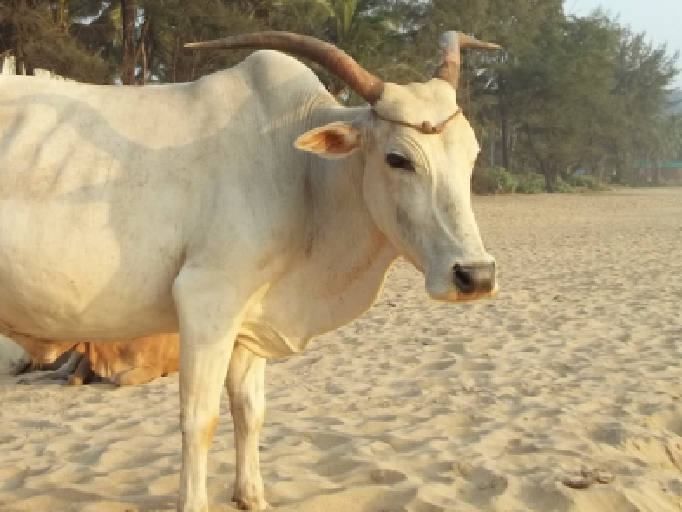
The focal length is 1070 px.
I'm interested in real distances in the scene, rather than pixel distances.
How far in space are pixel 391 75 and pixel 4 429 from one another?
84.6 ft

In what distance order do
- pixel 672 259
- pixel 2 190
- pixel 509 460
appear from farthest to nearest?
pixel 672 259 > pixel 509 460 > pixel 2 190

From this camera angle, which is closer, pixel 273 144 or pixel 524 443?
pixel 273 144

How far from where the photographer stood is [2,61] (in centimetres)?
2692

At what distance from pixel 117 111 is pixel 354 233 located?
3.45ft

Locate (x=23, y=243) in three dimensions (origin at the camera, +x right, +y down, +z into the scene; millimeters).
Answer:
(-1162, -41, 3836)

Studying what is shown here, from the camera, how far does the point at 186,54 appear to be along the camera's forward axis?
90.6 feet

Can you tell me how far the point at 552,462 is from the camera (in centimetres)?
504

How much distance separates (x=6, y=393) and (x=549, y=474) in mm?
3597

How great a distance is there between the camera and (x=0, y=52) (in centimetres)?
2680

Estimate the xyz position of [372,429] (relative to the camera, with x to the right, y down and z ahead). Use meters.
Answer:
(0.15, 0.90, 5.74)

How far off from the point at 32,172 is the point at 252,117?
35.3 inches

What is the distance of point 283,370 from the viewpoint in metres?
7.56

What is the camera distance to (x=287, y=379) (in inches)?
285

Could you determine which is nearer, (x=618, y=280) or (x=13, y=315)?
(x=13, y=315)

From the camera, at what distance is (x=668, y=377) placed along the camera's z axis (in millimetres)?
6827

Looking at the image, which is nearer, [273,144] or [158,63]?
[273,144]

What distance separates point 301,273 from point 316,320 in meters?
0.19

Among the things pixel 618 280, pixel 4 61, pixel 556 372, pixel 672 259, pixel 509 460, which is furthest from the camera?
pixel 4 61

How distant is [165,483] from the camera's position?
4.77 m

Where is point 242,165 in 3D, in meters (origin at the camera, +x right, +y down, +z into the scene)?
(-0.38, -0.35, 4.10)

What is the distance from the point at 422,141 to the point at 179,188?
931 mm

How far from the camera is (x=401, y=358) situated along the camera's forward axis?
7.79m
